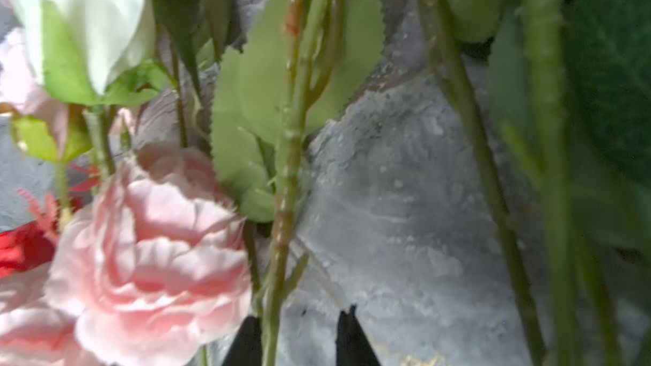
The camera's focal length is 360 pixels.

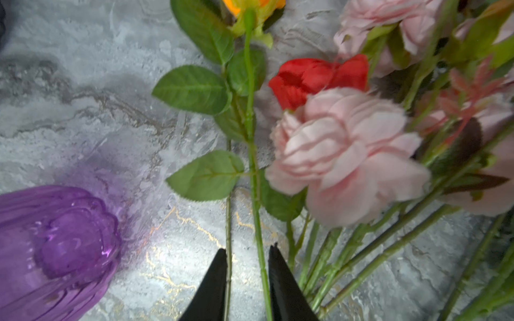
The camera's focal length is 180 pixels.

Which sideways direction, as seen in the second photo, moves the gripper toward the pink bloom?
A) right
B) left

A)

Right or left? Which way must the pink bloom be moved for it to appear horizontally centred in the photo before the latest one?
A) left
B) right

B)

